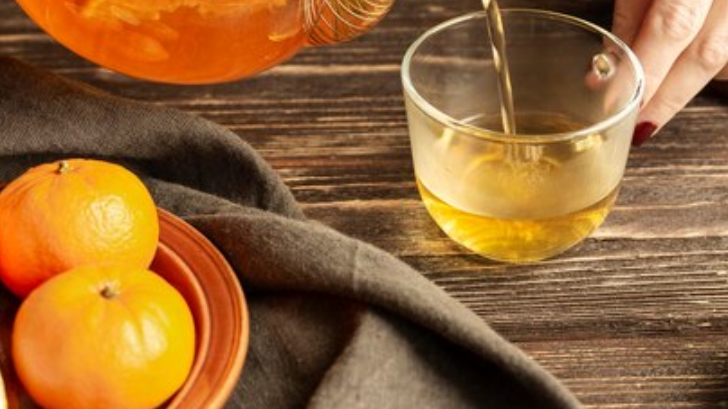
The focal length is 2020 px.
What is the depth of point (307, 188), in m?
0.856
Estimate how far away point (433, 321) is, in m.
0.716
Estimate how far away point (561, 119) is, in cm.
84.5
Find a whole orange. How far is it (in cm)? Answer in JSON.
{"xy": [103, 343], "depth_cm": 67.0}
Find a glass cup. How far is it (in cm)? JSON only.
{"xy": [543, 141], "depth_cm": 75.8}
